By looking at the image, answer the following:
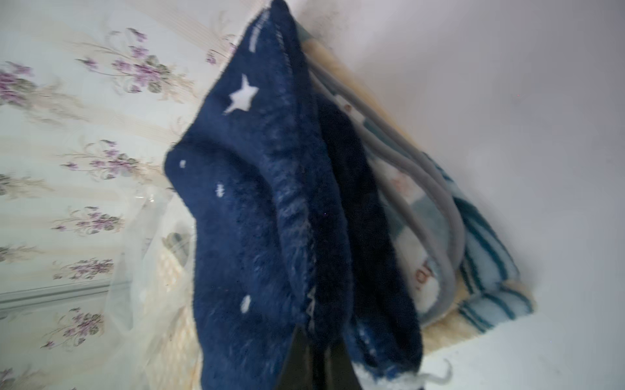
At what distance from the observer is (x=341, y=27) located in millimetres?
266

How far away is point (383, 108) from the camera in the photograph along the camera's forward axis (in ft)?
0.709

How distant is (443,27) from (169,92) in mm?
504

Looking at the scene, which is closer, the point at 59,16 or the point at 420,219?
the point at 420,219

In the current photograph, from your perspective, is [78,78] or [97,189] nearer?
[78,78]

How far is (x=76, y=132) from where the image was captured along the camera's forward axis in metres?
0.442

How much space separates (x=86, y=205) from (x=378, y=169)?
2.433 ft

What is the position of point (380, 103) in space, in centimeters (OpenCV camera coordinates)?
(6.7, -8.5, 22.0)

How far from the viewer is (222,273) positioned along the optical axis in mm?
189

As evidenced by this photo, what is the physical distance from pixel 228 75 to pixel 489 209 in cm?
28.8

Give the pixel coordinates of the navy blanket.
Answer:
[257, 215]

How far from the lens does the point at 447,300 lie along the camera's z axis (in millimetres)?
149

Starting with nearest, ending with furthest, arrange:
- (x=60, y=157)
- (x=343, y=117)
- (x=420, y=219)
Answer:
(x=420, y=219)
(x=343, y=117)
(x=60, y=157)

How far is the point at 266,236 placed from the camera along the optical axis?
15.6 cm

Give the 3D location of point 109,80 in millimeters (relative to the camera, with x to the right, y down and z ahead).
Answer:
(-382, -198, 408)

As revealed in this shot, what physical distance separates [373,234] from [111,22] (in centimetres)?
51.3

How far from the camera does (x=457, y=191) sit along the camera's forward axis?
0.554 ft

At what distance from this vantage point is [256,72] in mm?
217
